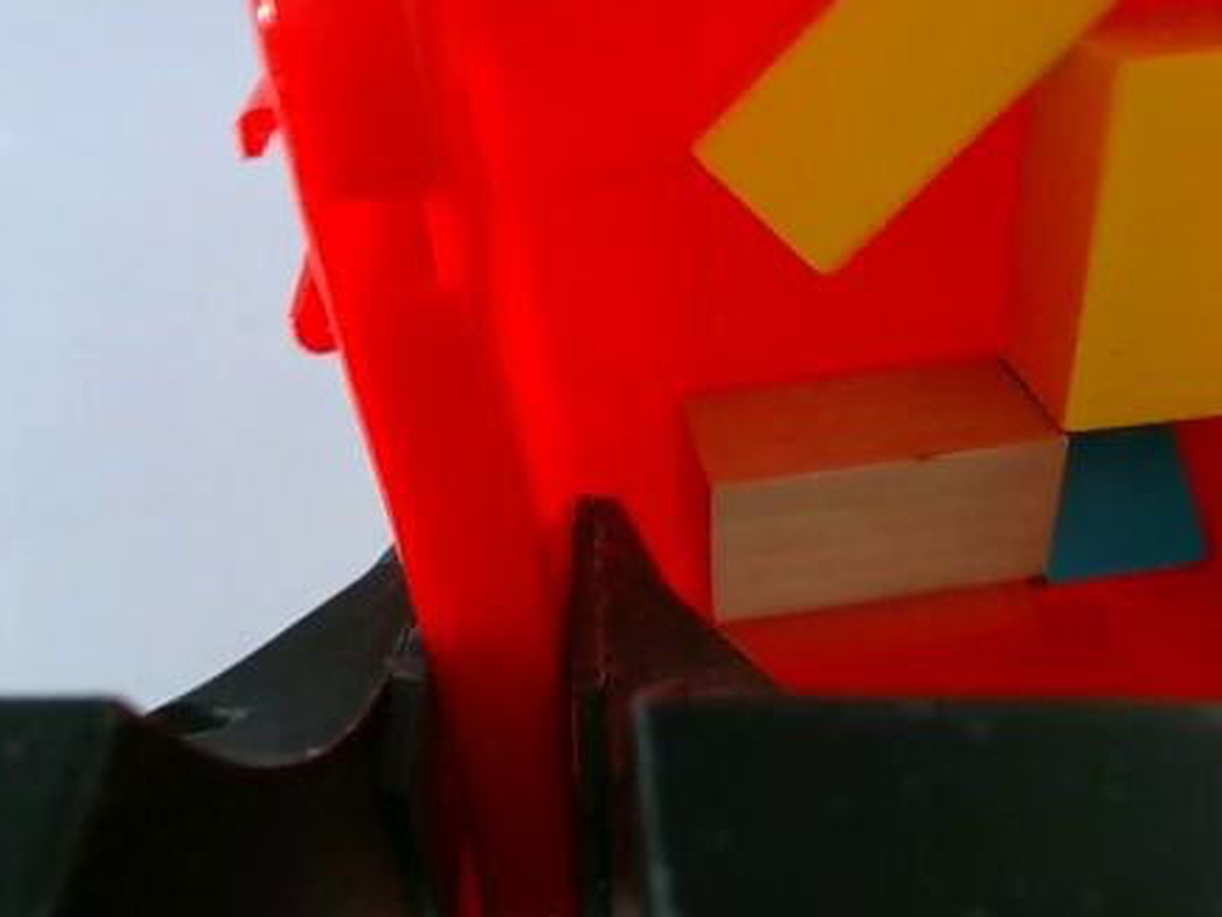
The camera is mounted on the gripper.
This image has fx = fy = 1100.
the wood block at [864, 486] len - 2.4 in
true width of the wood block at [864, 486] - 1.6 in
